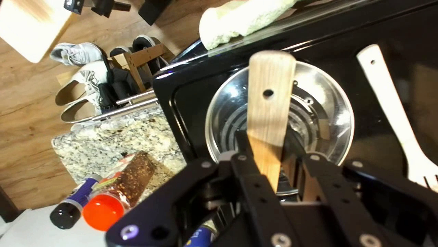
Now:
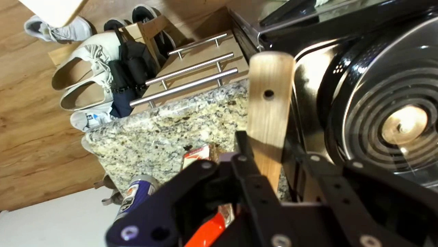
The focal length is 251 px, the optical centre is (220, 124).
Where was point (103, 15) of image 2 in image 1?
[113, 43]
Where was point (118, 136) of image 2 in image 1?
[72, 142]
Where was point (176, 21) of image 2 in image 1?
[173, 49]
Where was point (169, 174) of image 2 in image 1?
[112, 174]
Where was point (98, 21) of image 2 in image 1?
[108, 48]
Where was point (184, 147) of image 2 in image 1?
[122, 153]
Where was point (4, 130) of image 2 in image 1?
[32, 137]
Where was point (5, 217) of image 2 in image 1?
[27, 215]
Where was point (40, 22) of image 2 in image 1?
[61, 50]
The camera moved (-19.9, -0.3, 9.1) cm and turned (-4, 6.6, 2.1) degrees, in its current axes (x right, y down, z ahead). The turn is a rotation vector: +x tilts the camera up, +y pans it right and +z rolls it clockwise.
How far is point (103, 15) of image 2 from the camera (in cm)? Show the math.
Match in image 1: (113, 43)
Lens distortion: small
Without the rotation = (113, 43) rotated by (4, -6.6, -2.1) degrees = (70, 22)
Parallax in x = 70 − 103 = -33 px
Pixels from centre = 70 − 220 = -150 px
Depth = (focal length × move right − pixels from centre × move ahead) / parallax = (251 × (-19.9) − (-150) × 9.1) / (-33) = (-4994.9 − (-1365)) / (-33) = -3629.9 / (-33) = 110.0 cm
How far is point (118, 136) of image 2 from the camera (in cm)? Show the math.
Match in image 1: (72, 142)
Lens distortion: small
Without the rotation = (72, 142) rotated by (4, -6.6, -2.1) degrees = (31, 132)
Parallax in x = 31 − 118 = -87 px
Pixels from centre = 31 − 220 = -189 px
Depth = (focal length × move right − pixels from centre × move ahead) / parallax = (251 × (-19.9) − (-189) × 9.1) / (-87) = (-4994.9 − (-1719.9)) / (-87) = -3275 / (-87) = 37.6 cm
